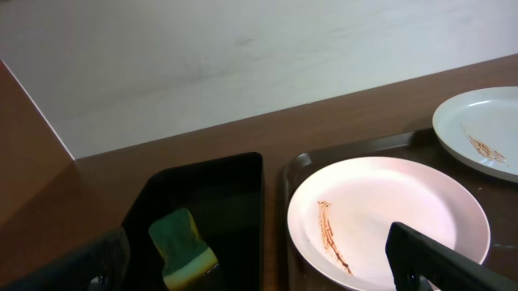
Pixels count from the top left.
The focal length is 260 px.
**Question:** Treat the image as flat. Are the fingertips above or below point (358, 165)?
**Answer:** below

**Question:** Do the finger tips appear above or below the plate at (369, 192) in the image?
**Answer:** below

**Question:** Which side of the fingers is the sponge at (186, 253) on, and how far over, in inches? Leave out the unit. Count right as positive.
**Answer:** -3.1

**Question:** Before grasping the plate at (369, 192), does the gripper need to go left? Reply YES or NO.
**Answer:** NO

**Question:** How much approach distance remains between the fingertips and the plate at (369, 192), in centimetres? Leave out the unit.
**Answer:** 19.4

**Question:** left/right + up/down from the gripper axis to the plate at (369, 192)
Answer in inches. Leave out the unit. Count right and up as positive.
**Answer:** 5.3, -4.8

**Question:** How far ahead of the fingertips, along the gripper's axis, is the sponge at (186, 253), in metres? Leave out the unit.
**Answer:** 0.132

